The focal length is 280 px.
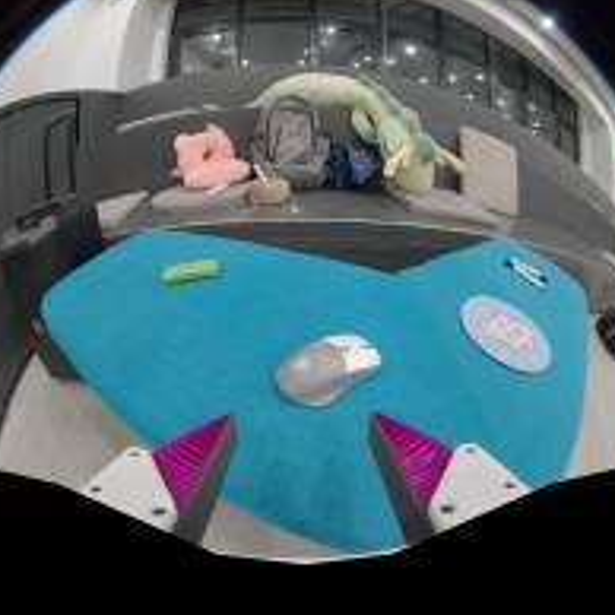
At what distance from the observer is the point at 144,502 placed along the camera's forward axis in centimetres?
6.1

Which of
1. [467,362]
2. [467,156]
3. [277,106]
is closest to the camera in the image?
[467,362]

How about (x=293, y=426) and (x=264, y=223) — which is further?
(x=264, y=223)

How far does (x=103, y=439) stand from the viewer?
1.944 ft

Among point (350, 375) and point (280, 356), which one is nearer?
point (350, 375)

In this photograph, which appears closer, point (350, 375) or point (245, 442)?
point (245, 442)

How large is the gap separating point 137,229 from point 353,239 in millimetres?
695

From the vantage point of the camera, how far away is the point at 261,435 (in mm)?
253

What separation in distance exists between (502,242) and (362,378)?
0.865 metres

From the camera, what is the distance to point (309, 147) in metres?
1.023

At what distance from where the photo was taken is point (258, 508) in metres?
0.192

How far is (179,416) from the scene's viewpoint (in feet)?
0.857

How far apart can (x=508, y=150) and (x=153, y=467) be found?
1919 millimetres

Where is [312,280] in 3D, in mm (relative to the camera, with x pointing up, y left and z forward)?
(49, -9, 501)

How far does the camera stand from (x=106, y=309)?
1.327 feet

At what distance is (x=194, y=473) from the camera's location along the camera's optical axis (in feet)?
0.303

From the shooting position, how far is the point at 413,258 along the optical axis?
0.882m

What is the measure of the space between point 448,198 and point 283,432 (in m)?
1.287

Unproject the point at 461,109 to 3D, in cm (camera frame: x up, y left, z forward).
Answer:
(151.8, -117.5, 142.8)

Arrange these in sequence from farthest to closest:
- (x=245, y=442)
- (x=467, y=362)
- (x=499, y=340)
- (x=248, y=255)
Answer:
1. (x=248, y=255)
2. (x=499, y=340)
3. (x=467, y=362)
4. (x=245, y=442)

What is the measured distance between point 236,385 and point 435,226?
834mm

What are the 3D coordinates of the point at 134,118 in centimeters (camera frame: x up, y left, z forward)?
(133.9, 120.8, 128.9)

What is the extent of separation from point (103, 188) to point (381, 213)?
4.600 ft
